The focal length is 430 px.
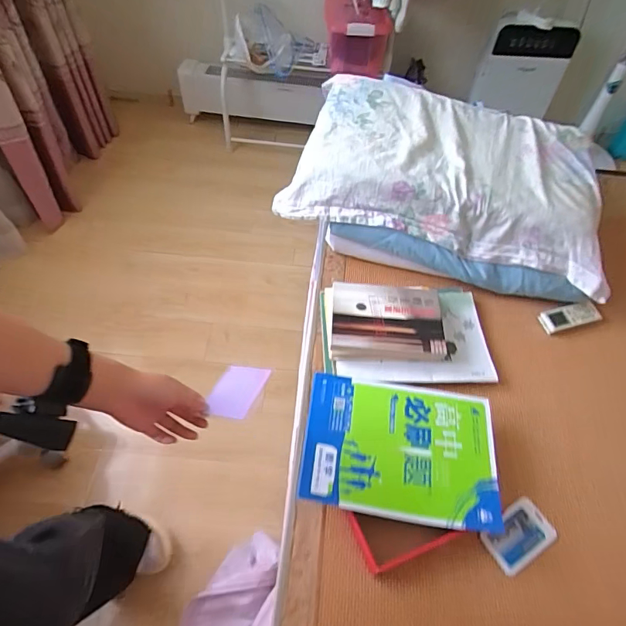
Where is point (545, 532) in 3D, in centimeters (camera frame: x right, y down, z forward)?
(35.4, 33.5, 65.9)

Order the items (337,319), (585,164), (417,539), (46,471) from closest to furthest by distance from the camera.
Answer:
(417,539), (337,319), (585,164), (46,471)

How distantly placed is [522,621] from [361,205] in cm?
73.5

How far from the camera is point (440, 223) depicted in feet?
2.831

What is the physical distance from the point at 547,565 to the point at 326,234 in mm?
724

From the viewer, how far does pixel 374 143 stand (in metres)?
0.909

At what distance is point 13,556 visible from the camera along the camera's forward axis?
1.761 ft

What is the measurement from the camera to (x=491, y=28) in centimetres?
163.8

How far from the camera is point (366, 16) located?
5.221 feet

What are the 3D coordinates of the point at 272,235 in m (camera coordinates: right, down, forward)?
(-0.158, -0.302, 1.676)

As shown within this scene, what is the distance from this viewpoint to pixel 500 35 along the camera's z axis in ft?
5.474

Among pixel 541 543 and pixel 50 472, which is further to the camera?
pixel 50 472

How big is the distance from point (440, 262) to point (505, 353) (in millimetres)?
226

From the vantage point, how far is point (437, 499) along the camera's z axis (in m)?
0.632

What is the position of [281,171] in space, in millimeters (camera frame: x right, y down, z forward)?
(-140, -632, 1935)

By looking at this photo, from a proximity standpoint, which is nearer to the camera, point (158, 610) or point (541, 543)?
point (541, 543)

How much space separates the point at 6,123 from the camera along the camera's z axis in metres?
1.392

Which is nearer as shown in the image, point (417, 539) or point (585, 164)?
point (417, 539)

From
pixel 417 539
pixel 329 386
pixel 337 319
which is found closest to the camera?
pixel 417 539

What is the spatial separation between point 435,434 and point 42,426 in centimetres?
54.1

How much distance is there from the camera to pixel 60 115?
5.936 ft

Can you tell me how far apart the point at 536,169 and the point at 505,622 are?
81.5 centimetres

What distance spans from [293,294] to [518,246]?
32.03 inches
